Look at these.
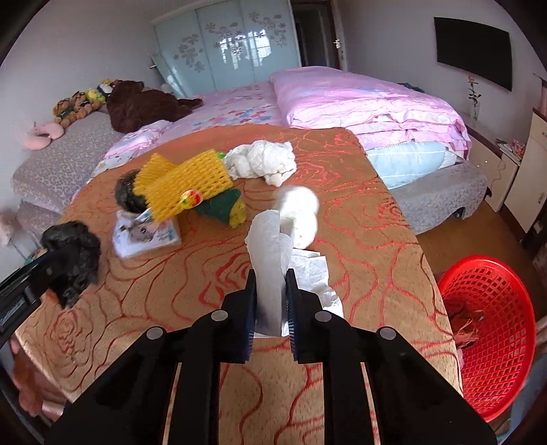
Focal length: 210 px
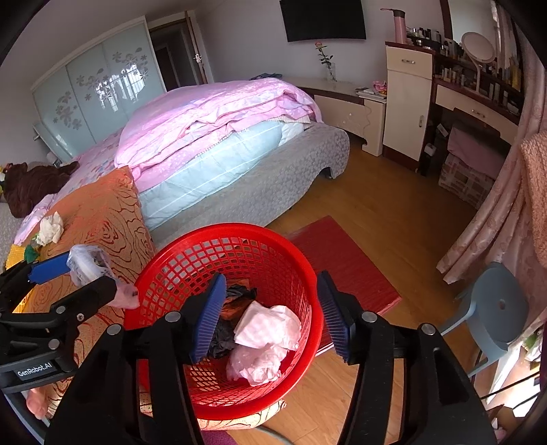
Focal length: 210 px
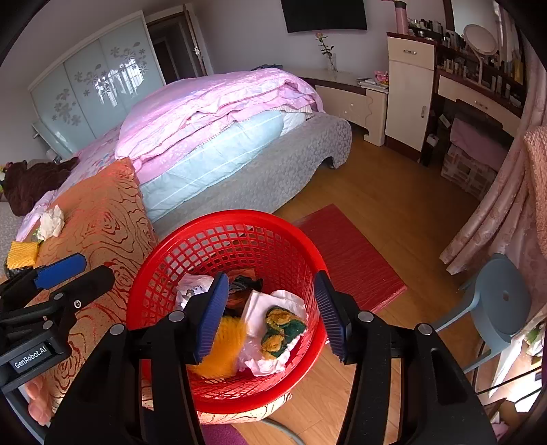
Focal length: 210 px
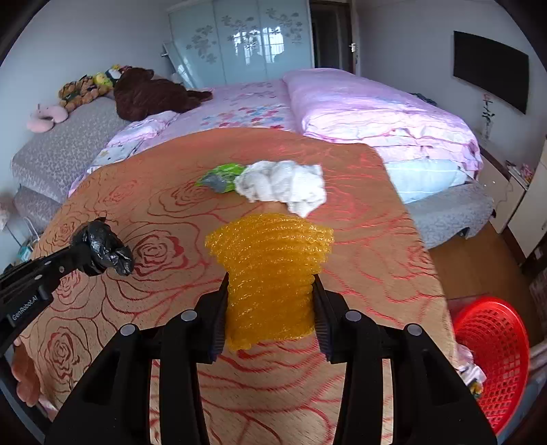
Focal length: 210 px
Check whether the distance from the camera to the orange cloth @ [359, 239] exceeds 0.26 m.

nope

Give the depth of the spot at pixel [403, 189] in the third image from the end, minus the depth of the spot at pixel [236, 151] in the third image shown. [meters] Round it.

0.23 m

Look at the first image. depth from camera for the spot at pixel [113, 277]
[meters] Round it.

about 0.17 m

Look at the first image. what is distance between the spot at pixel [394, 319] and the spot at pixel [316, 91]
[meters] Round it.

about 0.75 m

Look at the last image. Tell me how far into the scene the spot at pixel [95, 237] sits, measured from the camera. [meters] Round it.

about 0.14 m

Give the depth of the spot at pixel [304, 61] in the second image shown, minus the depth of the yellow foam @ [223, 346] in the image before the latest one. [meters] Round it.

1.43 m

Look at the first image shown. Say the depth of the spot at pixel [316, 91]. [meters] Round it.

about 0.63 m

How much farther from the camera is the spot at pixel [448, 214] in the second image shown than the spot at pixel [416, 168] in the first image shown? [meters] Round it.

0.17 m

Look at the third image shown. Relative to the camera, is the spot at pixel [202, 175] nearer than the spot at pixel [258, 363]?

nope

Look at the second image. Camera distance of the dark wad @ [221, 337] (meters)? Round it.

about 0.25 m

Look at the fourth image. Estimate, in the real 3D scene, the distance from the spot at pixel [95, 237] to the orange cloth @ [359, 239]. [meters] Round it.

about 0.24 m

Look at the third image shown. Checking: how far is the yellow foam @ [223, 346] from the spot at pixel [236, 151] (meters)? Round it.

about 0.71 m

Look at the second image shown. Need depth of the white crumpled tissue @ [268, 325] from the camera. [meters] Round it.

about 0.23 m

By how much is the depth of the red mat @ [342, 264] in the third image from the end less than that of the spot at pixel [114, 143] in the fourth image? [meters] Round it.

0.49 m

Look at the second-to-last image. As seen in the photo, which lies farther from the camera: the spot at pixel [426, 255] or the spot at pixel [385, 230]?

the spot at pixel [385, 230]

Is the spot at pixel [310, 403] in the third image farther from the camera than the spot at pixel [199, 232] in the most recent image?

yep

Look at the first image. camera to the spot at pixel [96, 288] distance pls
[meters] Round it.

about 0.16 m

